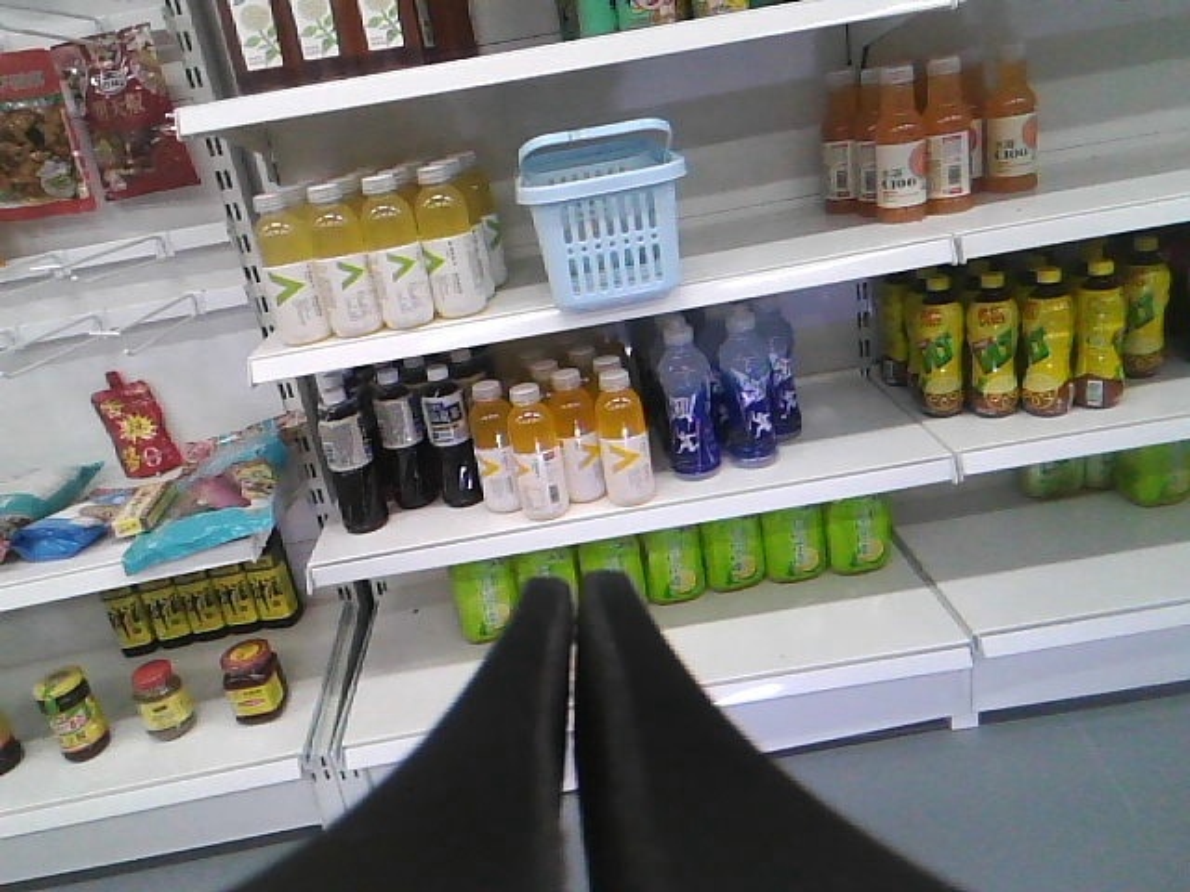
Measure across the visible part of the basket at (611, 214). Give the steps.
Actual span ≈ 16.1 cm
Opposite edges: (537, 227), (676, 204)
Span in the image = √((676 − 537)² + (227 − 204)²) = 141 px
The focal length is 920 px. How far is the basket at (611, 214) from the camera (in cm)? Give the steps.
Distance = focal length × actual span ÷ span in the image = 920 × 16.1 ÷ 141 = 105.0 cm
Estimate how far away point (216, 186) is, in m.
1.398
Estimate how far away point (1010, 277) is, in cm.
127.9
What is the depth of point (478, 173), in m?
1.243
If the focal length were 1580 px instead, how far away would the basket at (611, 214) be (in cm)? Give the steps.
Distance = focal length × actual span ÷ span in the image = 1580 × 16.1 ÷ 141 = 180.4 cm
